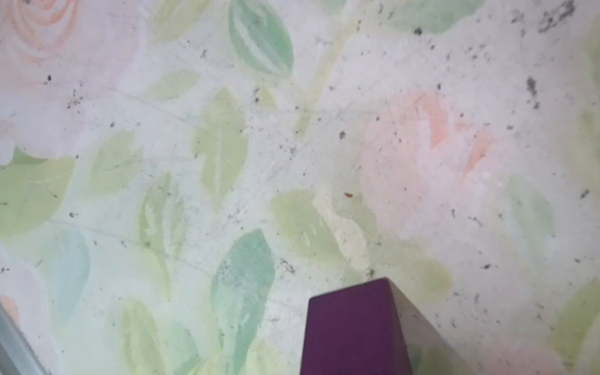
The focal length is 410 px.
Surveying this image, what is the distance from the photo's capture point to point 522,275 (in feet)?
0.370

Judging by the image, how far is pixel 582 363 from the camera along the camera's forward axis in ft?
0.341

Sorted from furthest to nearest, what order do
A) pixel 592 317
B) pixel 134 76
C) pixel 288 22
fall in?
pixel 134 76, pixel 288 22, pixel 592 317

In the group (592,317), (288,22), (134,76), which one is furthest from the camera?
(134,76)

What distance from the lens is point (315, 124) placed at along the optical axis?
5.69 inches

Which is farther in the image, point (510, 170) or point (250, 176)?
point (250, 176)

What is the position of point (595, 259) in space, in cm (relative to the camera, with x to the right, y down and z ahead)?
(8.6, 2.0, 10.5)

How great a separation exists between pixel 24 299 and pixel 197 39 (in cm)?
12.3

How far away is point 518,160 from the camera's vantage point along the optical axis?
0.116 m

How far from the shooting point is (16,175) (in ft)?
0.647

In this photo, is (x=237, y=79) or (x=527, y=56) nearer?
(x=527, y=56)

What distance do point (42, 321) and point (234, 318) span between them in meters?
0.088

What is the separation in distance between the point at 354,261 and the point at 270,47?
7.8 centimetres

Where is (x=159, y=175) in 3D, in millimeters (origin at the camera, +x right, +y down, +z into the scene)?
(-51, -3, 168)

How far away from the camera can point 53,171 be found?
18.9cm

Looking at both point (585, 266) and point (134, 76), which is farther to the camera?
point (134, 76)

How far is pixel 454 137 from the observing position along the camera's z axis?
125 millimetres

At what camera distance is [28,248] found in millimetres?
191

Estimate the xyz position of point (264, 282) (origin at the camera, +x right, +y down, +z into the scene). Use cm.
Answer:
(-1.1, 3.2, 14.7)

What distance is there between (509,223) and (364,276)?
4.9 centimetres

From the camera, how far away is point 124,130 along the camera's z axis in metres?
0.176

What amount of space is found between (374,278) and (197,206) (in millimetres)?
71

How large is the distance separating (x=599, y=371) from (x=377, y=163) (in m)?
0.088
